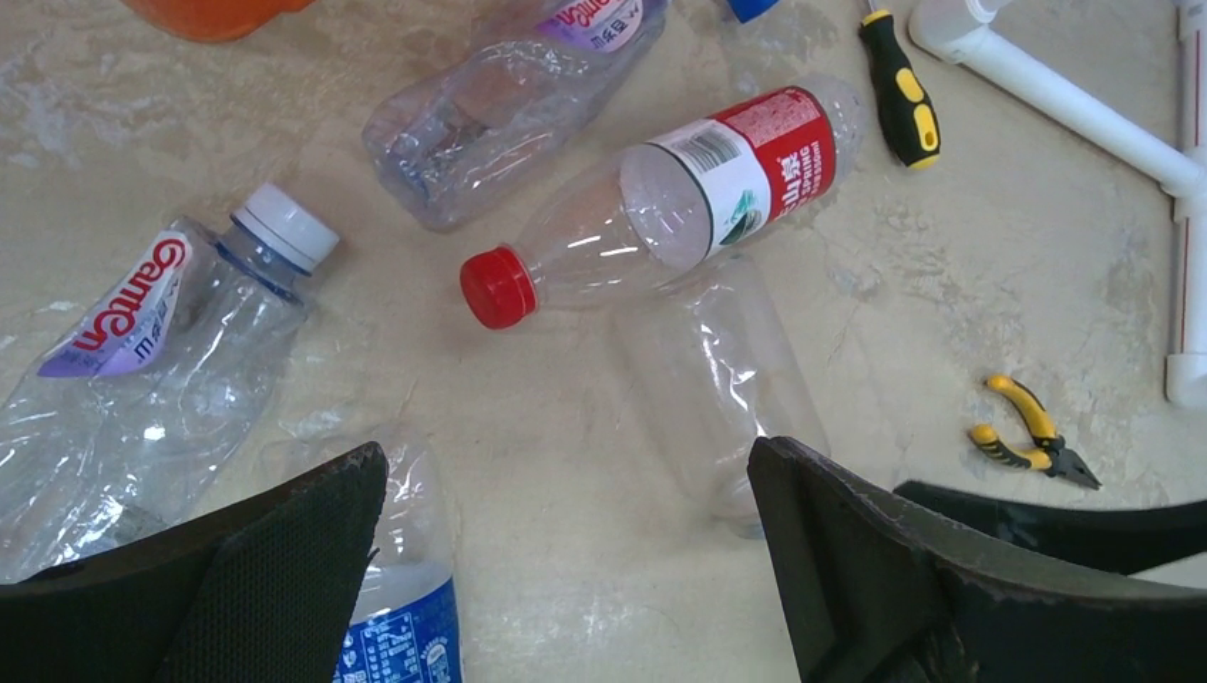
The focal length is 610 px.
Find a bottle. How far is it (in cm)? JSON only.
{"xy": [693, 188], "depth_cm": 26.5}
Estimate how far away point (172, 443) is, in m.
0.22
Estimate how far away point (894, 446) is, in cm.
39.8
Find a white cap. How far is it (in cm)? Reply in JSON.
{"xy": [273, 216], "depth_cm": 21.1}
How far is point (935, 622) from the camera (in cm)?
7.8
